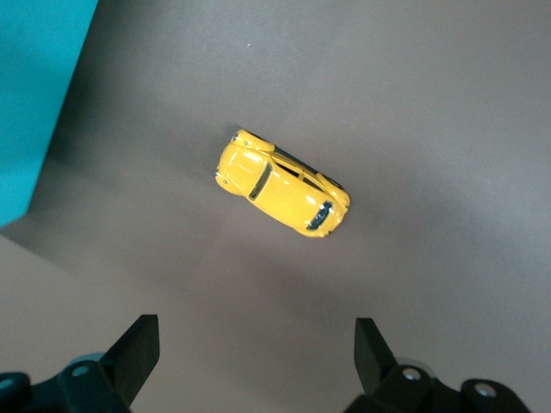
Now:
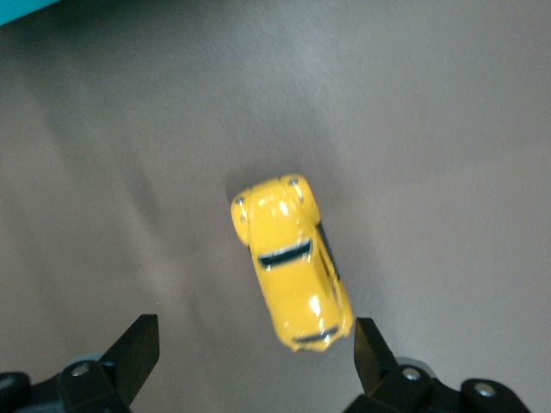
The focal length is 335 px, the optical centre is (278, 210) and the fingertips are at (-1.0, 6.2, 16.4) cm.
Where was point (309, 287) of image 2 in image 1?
[289, 190]
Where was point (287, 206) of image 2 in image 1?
[246, 153]
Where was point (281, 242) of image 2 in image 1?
[254, 177]
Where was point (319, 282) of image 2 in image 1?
[295, 183]
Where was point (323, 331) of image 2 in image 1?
[322, 207]
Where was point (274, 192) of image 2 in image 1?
[230, 152]
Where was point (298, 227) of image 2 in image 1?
[257, 161]
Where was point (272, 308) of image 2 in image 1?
[278, 217]
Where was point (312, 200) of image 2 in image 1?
[254, 138]
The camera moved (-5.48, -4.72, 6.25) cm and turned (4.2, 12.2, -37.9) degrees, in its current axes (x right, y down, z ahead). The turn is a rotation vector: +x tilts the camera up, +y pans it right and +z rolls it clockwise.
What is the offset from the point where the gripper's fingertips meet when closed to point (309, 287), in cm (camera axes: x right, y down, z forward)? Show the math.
In image 1: (289, 190)
Lens distortion: small
Without the rotation = (289, 190) rotated by (-4.2, -12.2, 37.9) degrees = (224, 201)
Disparity in y = 201 - 287 = -86 px
Pixels from centre = 201 - 210 = -9 px
Depth = (focal length * move down - pixels from centre * move ahead) / disparity = (335 * (-4.72) - (-9) * 6.25) / (-86) = (-1581.2 - (-56.25)) / (-86) = -1524.95 / (-86) = 17.7 cm
Right of the camera = (x - centre x) * depth / focal length = (309 - 278) * 17.7 / 335 = 1.6 cm
Down from the camera = (y - centre y) * depth / focal length = (287 - 210) * 17.7 / 335 = 4.1 cm
From the fingertips = (right, down, depth) - fingertips = (1.6, 4.1, 17.7) - (-1.0, 6.2, 16.4) = (2.6, -2.1, 1.3) cm
Would closing now pinch that exact spot? no
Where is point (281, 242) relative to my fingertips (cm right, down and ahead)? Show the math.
In image 1: (254, 177)
Lens distortion: small
Without the rotation = (254, 177) rotated by (-4.2, -12.2, 37.9) degrees = (204, 168)
Disparity in x = 204 - 281 = -77 px
Pixels from centre = 204 - 278 = -74 px
Depth = (focal length * move right - pixels from centre * move ahead) / disparity = (335 * (-5.48) - (-74) * 6.25) / (-77) = (-1835.8 - (-462.5)) / (-77) = -1373.3 / (-77) = 17.8 cm
Right of the camera = (x - centre x) * depth / focal length = (281 - 278) * 17.8 / 335 = 0.2 cm
Down from the camera = (y - centre y) * depth / focal length = (242 - 210) * 17.8 / 335 = 1.7 cm
From the fingertips = (right, down, depth) - fingertips = (0.2, 1.7, 17.8) - (-1.0, 6.2, 16.4) = (1.2, -4.5, 1.4) cm
Would closing now pinch that exact spot? no
